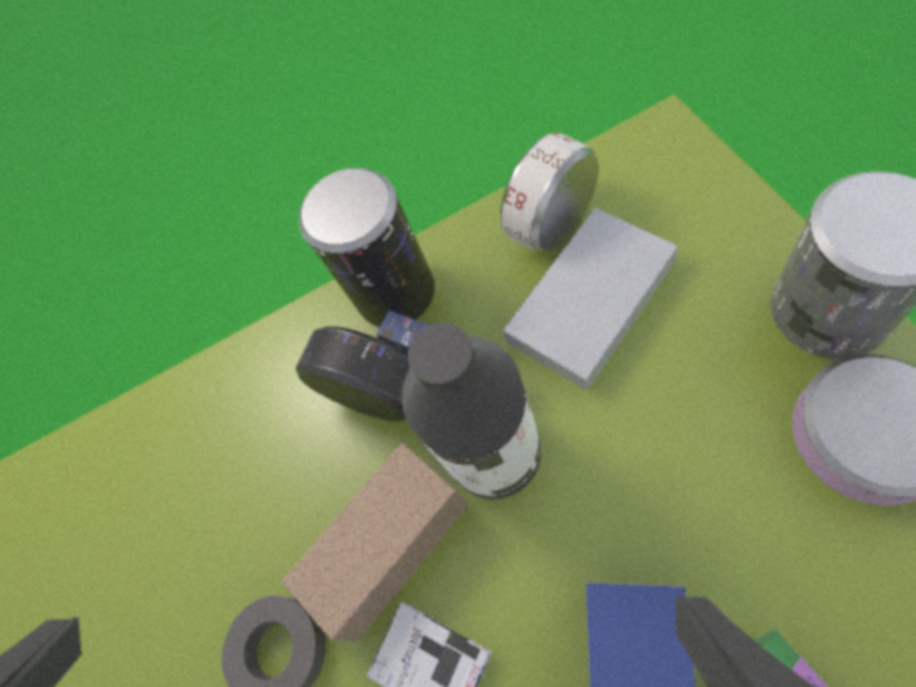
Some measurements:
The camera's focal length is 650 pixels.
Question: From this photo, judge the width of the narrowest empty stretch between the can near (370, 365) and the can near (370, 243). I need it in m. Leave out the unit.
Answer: 0.033

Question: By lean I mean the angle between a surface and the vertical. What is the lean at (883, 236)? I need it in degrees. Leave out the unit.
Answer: 90

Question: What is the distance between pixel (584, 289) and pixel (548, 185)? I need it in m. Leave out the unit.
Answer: 0.080

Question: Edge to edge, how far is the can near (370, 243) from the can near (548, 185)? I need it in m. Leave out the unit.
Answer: 0.062

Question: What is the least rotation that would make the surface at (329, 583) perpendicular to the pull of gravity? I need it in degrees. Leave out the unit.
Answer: 0

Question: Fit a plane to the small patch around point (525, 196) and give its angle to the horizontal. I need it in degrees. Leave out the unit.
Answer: 42

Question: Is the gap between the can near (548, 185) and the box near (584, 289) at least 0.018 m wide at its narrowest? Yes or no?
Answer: No

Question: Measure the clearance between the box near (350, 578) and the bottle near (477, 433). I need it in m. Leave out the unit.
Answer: 0.006

